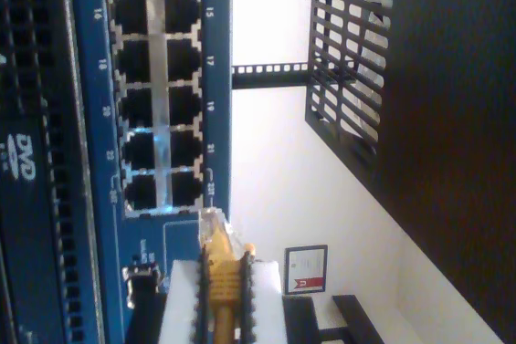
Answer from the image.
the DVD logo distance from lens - 15.6 centimeters
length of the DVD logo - 1.3 centimeters
